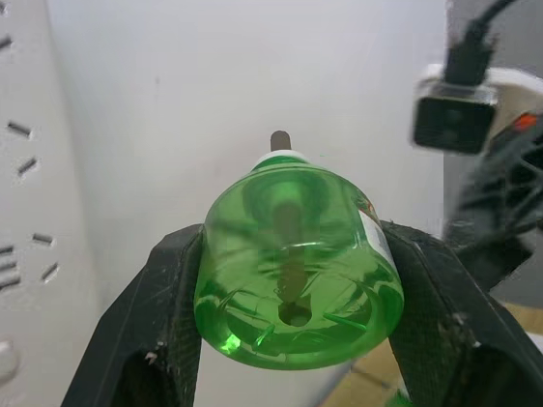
In reality, the green liquid bottle at 300,289 is 39 millimeters wide.
